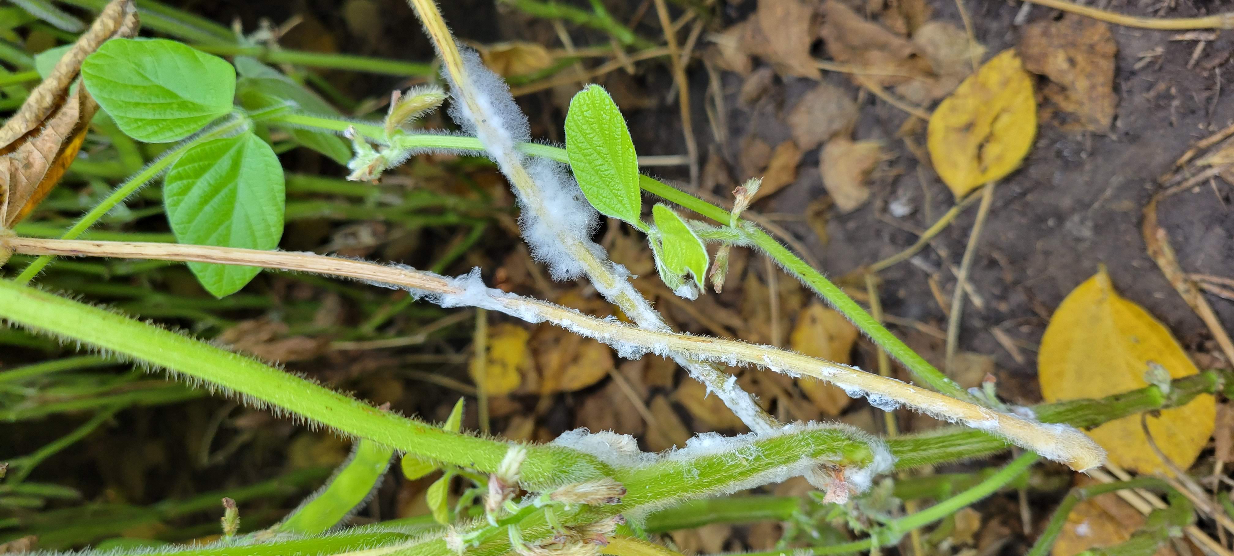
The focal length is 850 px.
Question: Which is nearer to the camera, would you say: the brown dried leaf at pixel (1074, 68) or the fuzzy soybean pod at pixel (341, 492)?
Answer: The fuzzy soybean pod

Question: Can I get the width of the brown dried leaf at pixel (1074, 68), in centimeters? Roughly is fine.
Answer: Approximately 2 cm

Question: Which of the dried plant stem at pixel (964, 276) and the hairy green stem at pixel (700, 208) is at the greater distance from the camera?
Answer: The dried plant stem

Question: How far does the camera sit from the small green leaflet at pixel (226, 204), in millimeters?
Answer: Approximately 166 mm

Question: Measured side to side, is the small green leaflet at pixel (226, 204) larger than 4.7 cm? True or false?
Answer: False

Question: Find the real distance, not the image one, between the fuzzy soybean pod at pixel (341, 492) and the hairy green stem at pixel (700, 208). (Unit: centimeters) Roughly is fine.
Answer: Approximately 9 cm

